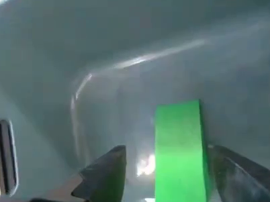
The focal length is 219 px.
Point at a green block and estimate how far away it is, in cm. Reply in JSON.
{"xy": [181, 153], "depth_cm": 12.9}
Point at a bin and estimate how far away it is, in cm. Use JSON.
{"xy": [238, 76], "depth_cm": 13.5}
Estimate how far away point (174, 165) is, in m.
0.129
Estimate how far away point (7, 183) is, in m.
0.128
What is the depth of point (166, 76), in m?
0.152
